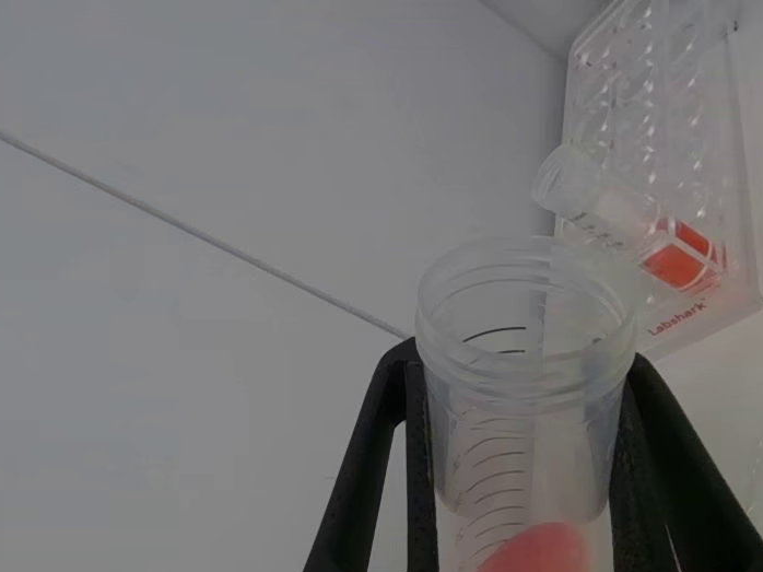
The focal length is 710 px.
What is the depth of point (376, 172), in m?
0.489
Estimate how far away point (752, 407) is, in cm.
35.4
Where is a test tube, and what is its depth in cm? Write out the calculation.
Position in the image: (583, 193)
Edge pixels: (541, 166), (714, 277)
Apparent size = √((714 - 541)² + (277 - 166)²) = 206 px
Actual size ≈ 10.3 cm
Distance from the camera = focal length · actual size / apparent size = 710 · 10.3 / 206 = 35.5 cm
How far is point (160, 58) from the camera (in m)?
0.411
